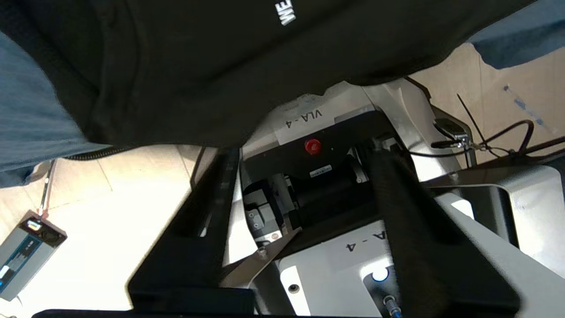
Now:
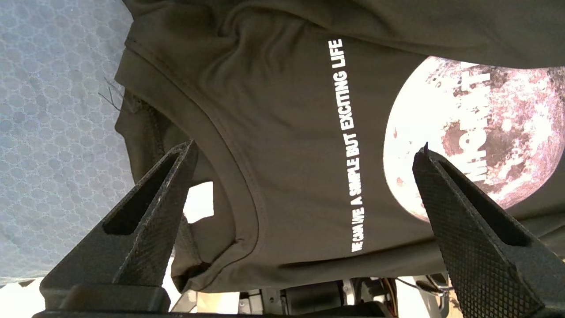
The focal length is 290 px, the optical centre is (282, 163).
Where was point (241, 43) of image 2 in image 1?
out of view
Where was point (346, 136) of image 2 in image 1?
out of view
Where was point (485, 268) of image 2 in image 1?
on the gripper
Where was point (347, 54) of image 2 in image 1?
out of view
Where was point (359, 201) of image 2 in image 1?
out of view
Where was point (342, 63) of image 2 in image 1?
out of view
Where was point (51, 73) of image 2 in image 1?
out of view
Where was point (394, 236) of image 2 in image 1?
out of view
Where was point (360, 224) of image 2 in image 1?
out of view
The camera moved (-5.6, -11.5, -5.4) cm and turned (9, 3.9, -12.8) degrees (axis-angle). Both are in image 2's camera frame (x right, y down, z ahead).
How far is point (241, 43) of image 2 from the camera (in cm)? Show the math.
Same point in image 1: out of view, so can't triangulate
Depth by eye: about 16.2 cm
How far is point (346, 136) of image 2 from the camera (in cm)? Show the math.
Same point in image 1: out of view, so can't triangulate
Depth by eye: about 18.7 cm
